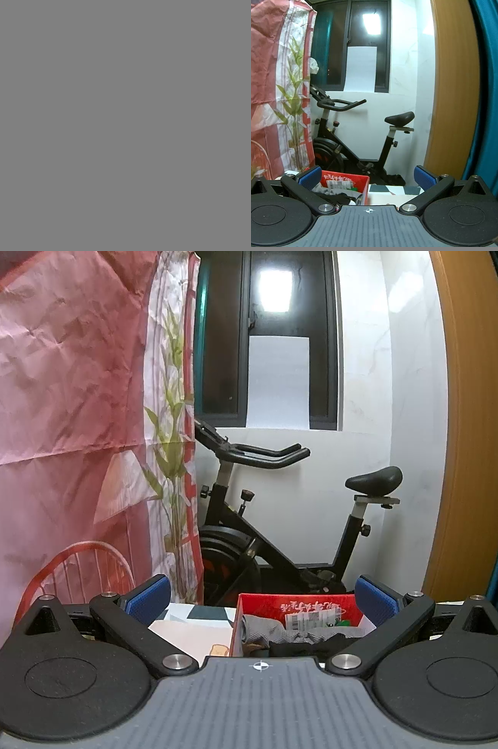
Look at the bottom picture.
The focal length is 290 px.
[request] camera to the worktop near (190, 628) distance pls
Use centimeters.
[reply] 66.6 cm
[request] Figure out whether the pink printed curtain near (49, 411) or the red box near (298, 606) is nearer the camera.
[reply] the pink printed curtain
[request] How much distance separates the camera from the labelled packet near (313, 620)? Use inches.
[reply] 23.8 in
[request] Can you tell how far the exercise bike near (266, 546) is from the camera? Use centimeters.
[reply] 120.4 cm
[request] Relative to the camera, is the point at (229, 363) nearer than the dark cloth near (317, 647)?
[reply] no
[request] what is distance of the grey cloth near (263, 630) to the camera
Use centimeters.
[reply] 53.0 cm
